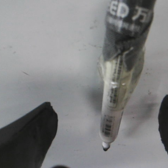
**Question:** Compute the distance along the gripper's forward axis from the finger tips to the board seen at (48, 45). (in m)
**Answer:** Estimated 0.014 m.

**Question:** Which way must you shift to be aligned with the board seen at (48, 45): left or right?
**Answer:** Easy: left.

